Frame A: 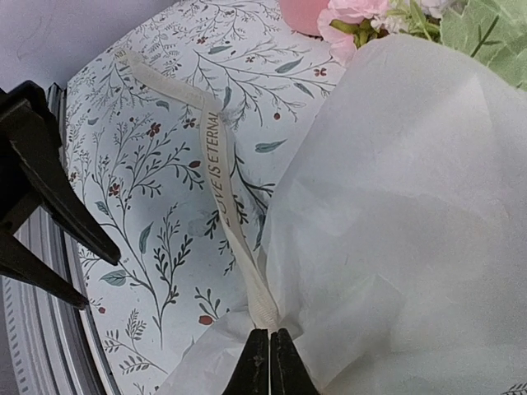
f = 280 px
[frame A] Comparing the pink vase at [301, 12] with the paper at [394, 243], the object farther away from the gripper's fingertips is the pink vase.
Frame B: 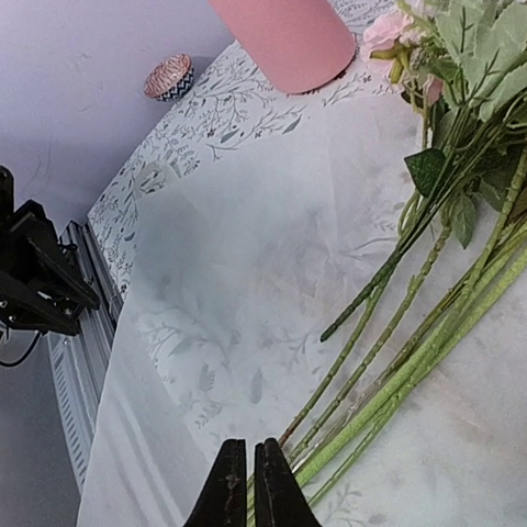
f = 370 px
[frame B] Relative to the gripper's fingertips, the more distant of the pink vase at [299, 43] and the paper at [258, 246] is the pink vase.
